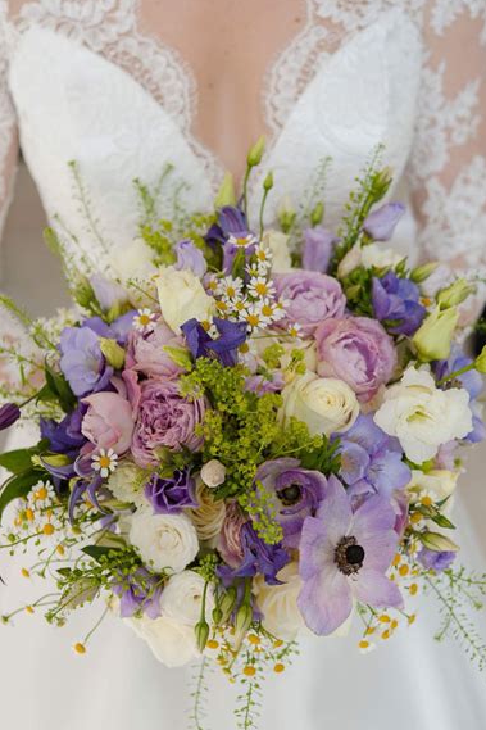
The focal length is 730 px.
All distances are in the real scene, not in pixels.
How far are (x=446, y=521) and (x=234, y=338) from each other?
0.31 meters

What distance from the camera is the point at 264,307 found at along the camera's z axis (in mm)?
742

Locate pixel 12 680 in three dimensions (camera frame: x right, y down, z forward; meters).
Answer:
(-0.36, 0.50, 1.12)

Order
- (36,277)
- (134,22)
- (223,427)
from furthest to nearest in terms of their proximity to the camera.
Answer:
(36,277) > (134,22) > (223,427)

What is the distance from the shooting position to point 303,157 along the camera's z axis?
1195mm

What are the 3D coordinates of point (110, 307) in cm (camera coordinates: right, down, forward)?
(-15, -7, 83)

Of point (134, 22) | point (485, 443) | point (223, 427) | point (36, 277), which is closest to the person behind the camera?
point (223, 427)

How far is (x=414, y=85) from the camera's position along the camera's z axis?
1192 millimetres

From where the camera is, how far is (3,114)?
117 centimetres

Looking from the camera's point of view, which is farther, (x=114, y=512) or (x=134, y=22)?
(x=134, y=22)

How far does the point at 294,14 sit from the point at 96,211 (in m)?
0.44

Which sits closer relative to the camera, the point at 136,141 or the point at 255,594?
the point at 255,594

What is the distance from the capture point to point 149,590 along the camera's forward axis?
2.33ft

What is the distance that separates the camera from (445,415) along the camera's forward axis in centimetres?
70

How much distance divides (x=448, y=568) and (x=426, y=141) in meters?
0.75

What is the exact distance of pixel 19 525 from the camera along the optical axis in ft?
2.43

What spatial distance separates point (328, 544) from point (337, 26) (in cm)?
87

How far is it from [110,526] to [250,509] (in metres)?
0.18

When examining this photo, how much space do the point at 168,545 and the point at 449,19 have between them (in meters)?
0.94

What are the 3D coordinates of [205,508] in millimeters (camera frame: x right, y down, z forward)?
(-37, 143, 720)

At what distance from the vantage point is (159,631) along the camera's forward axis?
0.77m

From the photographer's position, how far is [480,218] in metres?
1.31

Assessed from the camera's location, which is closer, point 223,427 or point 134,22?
point 223,427
